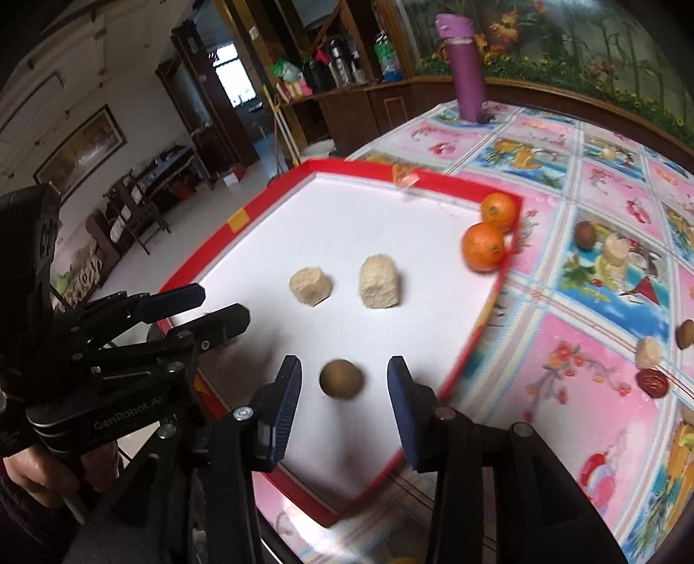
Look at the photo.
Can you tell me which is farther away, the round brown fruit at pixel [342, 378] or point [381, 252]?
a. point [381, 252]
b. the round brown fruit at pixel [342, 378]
a
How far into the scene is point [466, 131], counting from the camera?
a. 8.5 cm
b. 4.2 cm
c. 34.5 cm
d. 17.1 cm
c
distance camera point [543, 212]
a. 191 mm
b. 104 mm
a
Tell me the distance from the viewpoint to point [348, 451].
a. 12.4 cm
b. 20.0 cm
a
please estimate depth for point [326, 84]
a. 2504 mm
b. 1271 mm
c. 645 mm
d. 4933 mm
b
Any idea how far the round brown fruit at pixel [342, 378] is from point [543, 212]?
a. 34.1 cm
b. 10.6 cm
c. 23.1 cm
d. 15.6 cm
c
